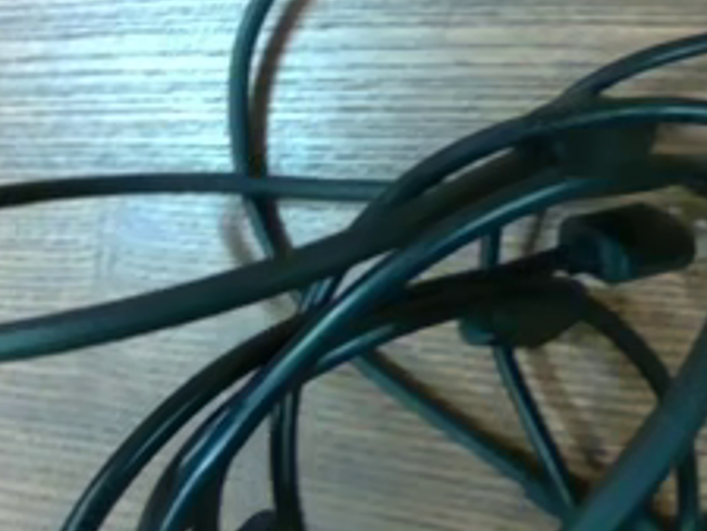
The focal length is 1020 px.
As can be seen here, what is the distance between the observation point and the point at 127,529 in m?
0.215

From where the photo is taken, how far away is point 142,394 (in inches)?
8.45

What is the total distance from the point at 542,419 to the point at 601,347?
1.6 cm

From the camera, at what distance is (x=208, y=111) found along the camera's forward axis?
0.211m

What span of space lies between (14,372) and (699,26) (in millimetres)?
157

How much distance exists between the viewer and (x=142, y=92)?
0.219 meters

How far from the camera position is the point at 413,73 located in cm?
19.1

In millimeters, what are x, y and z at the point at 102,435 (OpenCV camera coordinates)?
(-49, 34, 218)

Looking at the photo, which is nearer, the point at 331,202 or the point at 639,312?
the point at 639,312

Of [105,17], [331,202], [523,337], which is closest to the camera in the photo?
[523,337]

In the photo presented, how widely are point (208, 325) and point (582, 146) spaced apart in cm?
9.7

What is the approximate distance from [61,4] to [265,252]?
0.077m

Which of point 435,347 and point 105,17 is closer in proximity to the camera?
point 435,347

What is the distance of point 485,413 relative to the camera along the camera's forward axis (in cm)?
18.2

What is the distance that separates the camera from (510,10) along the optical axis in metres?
0.183

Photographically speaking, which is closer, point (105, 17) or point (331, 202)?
point (331, 202)

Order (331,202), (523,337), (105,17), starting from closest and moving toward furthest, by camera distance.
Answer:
1. (523,337)
2. (331,202)
3. (105,17)

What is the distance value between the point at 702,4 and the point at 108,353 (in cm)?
13.6

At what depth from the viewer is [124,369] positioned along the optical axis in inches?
8.54

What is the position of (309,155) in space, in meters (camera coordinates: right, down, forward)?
(-0.008, -0.022, 0.200)

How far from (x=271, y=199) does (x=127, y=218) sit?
0.034 meters

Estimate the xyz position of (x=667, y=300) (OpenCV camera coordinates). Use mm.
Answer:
(53, 6, 168)

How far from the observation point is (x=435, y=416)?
0.183 m
